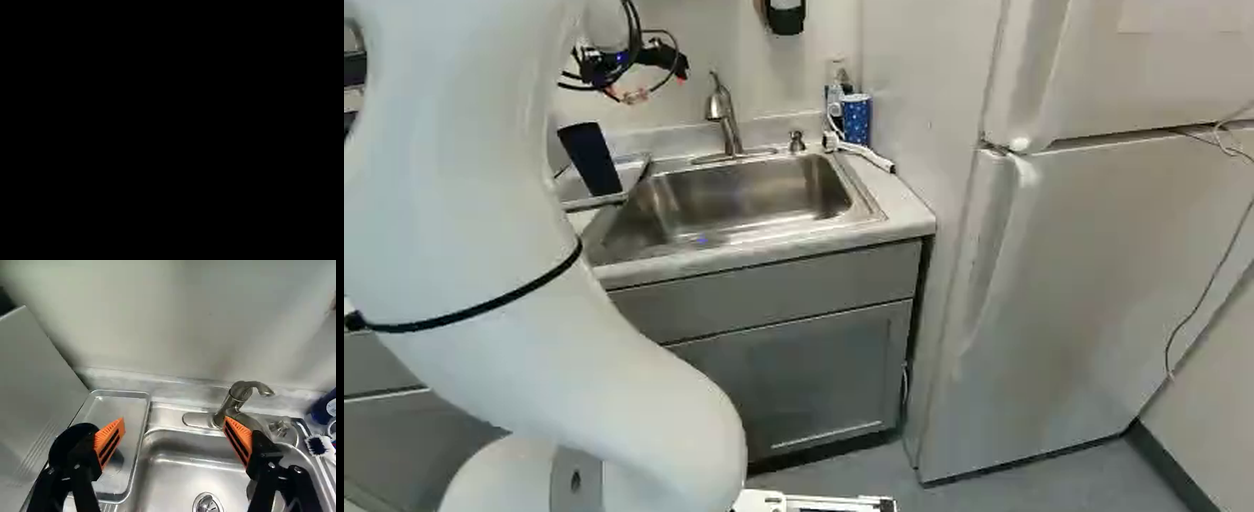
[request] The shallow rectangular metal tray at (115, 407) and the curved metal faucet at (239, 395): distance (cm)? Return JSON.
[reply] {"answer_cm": 41.2}
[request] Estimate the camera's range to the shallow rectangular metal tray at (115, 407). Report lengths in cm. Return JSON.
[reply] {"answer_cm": 46.8}
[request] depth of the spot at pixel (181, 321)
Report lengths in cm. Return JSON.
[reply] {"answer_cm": 29.9}
